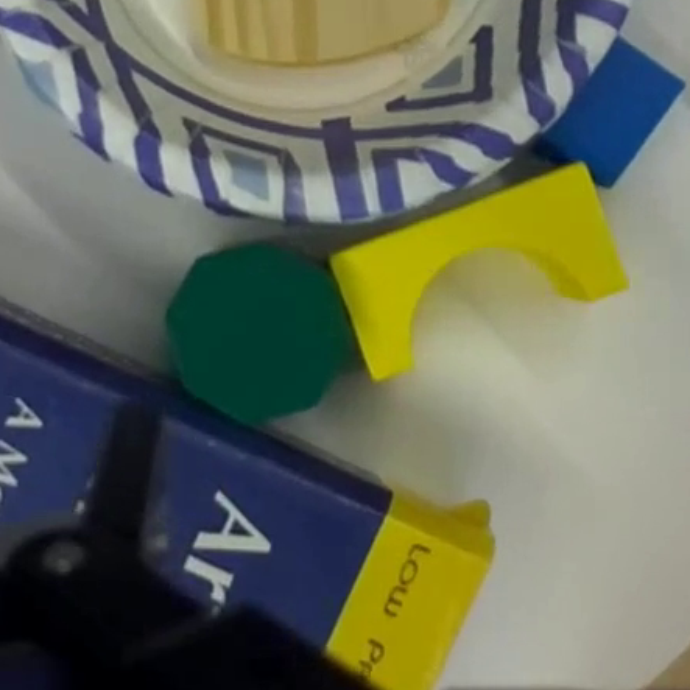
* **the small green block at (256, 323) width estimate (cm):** 3.9
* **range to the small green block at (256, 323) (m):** 0.253
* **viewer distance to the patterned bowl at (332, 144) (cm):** 26.2
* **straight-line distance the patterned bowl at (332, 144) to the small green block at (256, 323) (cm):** 4.6
